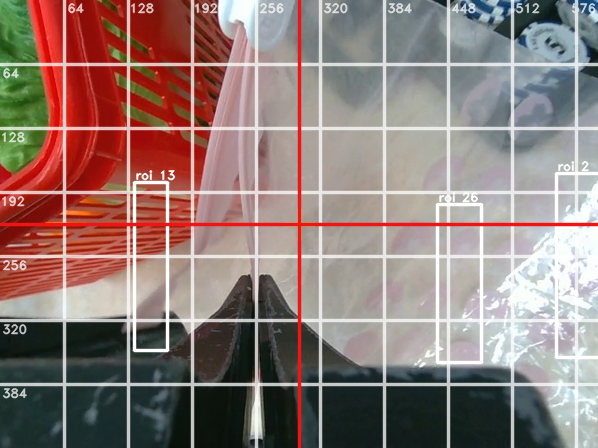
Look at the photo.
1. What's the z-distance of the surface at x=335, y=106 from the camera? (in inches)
It's about 13.7 in away.
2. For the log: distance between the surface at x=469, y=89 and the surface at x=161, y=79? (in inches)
It comes to 8.0 in.
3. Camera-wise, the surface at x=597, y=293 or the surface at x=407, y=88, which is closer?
The nearer one is the surface at x=597, y=293.
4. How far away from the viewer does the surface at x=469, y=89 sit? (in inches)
11.1 in from the camera.
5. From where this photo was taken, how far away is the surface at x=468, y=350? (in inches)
The depth is 11.6 in.
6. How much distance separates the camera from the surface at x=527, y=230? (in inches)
The camera is 11.3 in from the surface at x=527, y=230.
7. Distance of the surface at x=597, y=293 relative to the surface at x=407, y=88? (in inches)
I'd say 7.5 in.
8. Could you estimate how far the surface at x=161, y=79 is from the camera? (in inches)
Depth: 8.1 in.
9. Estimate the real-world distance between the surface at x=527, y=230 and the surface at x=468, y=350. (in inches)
The distance is about 3.6 in.
